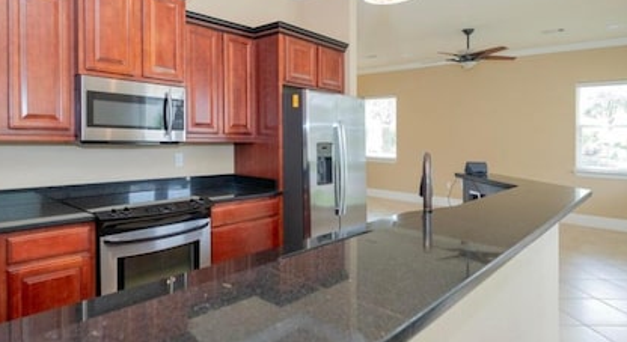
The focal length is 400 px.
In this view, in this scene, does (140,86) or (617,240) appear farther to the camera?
(617,240)

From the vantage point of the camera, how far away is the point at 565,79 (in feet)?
22.0

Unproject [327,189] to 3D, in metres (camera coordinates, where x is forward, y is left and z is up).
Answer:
(3.42, -0.10, -0.14)

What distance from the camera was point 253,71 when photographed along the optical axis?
3390 millimetres

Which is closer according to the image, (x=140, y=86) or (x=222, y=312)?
(x=222, y=312)

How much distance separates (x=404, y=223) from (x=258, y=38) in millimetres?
2440

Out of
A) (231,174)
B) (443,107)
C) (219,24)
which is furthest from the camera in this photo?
(443,107)

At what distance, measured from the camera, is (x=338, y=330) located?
0.67 meters

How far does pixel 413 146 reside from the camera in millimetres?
8280

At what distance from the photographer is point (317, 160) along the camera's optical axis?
10.9 feet

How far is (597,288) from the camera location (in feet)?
13.3

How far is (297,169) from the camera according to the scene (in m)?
3.23

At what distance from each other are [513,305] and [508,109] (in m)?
6.40

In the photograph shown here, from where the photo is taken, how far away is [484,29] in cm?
575

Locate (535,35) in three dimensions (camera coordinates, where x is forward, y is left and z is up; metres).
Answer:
(6.11, -3.18, 1.99)

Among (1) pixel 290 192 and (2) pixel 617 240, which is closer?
(1) pixel 290 192

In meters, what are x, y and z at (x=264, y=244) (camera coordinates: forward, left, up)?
(3.16, 0.40, -0.57)

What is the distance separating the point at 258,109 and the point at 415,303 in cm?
282

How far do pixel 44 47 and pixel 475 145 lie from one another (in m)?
7.07

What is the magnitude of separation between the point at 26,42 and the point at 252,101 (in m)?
1.73

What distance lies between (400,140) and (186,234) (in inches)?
259

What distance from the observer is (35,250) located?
1.85m

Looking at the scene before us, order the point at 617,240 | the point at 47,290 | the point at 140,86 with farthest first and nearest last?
the point at 617,240 → the point at 140,86 → the point at 47,290
